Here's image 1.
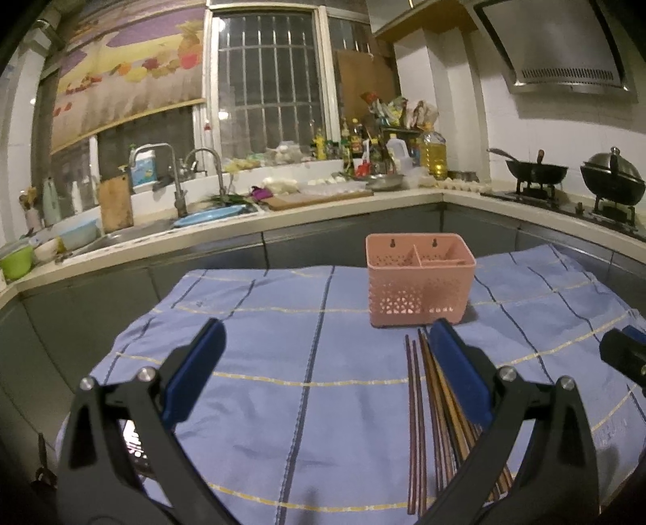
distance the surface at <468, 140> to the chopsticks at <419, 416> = 56.3 inches
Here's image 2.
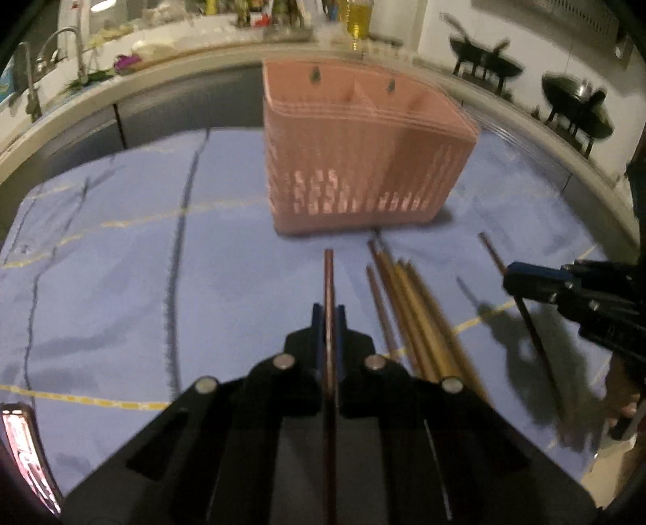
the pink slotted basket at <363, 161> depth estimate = 6.0 inches
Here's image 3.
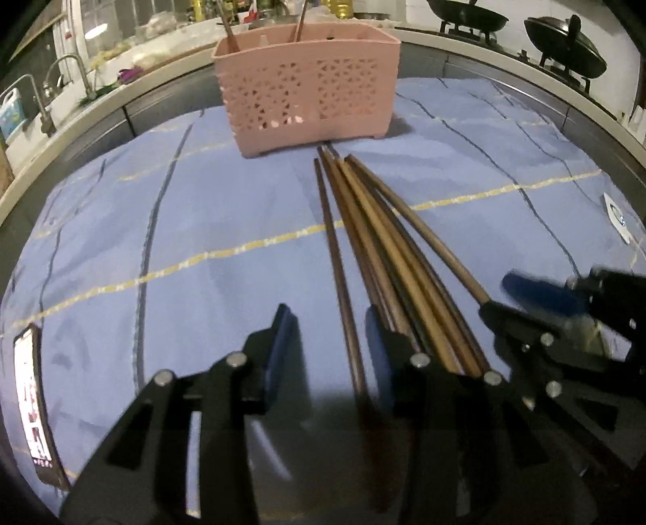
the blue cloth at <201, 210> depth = 6.9 inches
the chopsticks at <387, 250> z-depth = 5.8 inches
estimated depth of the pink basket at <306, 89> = 6.9 inches
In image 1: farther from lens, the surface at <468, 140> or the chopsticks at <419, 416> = the surface at <468, 140>
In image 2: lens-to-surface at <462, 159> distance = 6.7 inches
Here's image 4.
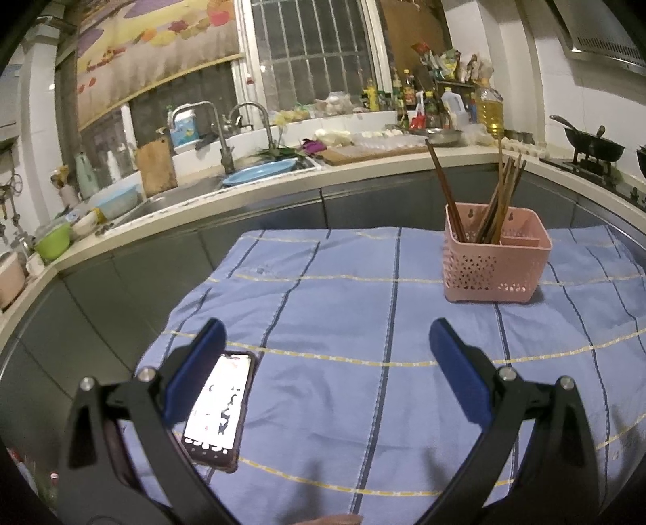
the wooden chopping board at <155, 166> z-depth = 37.0 inches
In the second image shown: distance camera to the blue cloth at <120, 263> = 5.8 inches
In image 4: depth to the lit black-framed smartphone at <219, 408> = 9.3 inches
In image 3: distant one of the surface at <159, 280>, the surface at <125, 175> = the surface at <125, 175>
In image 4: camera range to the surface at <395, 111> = 43.4 inches
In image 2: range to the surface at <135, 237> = 6.5 inches
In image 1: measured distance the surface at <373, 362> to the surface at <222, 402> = 7.9 inches
